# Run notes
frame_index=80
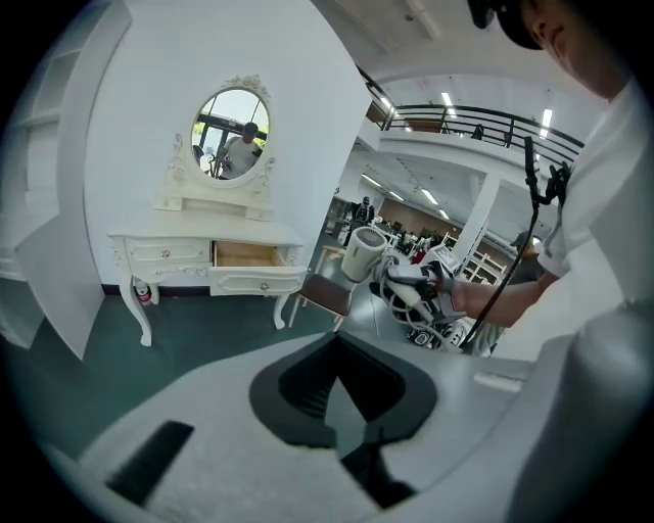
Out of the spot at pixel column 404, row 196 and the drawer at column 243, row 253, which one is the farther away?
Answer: spot at pixel column 404, row 196
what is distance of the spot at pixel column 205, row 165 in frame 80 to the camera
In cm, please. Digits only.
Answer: 69.5
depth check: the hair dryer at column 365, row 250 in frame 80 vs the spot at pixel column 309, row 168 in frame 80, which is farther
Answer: spot at pixel column 309, row 168 in frame 80
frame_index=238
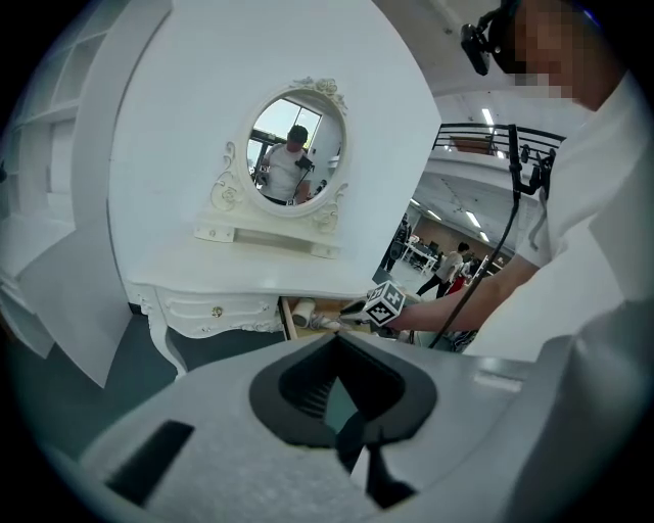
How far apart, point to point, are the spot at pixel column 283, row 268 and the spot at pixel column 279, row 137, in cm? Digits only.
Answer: 60.8
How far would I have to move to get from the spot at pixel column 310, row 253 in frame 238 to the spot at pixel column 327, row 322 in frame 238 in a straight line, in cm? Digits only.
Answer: 39.3
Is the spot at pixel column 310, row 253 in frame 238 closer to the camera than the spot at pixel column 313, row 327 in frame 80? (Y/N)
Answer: Y
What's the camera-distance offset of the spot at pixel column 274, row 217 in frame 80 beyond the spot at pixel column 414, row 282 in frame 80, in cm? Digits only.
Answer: 83.2
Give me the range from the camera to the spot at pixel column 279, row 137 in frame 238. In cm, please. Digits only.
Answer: 59.2
